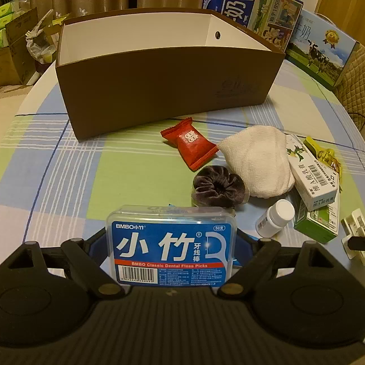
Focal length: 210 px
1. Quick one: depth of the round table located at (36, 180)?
22.2 centimeters
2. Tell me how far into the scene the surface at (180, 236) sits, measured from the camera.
11.9 centimeters
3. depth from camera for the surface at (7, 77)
70.6 centimeters
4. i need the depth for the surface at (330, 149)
31.3 centimeters
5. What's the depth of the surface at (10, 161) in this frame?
22.8 centimeters
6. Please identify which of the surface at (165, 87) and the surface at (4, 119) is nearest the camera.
the surface at (165, 87)
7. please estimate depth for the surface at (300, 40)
47.3 centimeters
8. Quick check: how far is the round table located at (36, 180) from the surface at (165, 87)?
20.8 centimeters
